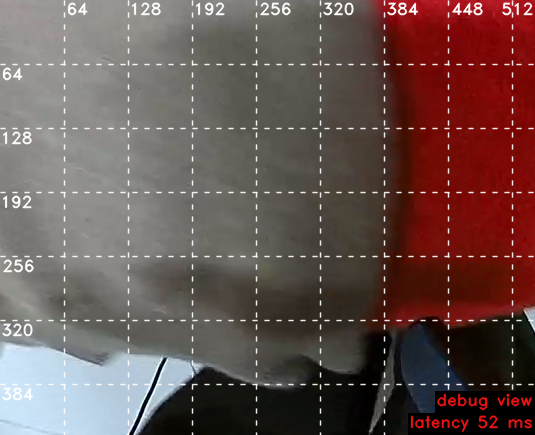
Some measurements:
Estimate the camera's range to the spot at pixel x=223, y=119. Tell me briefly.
Roughly 10.1 centimetres from the viewpoint.

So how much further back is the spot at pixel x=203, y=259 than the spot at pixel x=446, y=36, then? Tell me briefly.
Approximately 3.9 centimetres.

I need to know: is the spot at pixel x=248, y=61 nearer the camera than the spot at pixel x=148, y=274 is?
Yep

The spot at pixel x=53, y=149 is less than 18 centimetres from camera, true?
Yep

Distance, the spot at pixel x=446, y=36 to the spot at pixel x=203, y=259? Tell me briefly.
About 7.7 centimetres.

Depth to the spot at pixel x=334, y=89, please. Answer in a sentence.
The spot at pixel x=334, y=89 sits about 9.4 centimetres away.

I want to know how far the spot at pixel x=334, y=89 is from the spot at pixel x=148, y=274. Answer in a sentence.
I'd say 7.2 centimetres.

